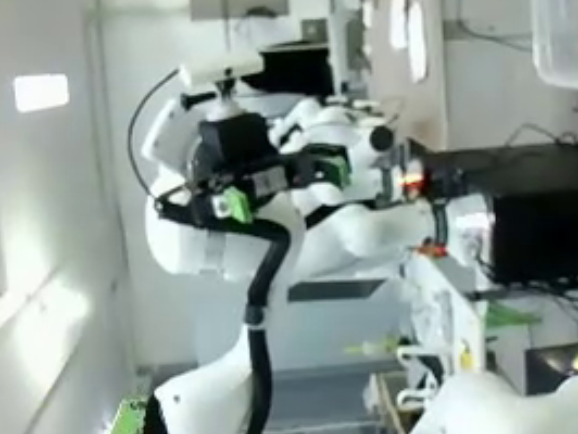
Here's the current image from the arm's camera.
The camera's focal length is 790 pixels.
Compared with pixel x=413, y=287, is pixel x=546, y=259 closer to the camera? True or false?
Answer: True.
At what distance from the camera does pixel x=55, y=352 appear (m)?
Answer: 4.15 metres.
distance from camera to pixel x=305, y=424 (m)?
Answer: 5.50 metres.
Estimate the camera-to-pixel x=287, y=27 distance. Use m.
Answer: 5.38 metres.
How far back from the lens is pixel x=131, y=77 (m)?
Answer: 5.50 metres.
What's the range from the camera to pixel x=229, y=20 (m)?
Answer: 5.38 metres.
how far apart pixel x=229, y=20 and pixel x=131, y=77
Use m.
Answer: 0.80 metres.
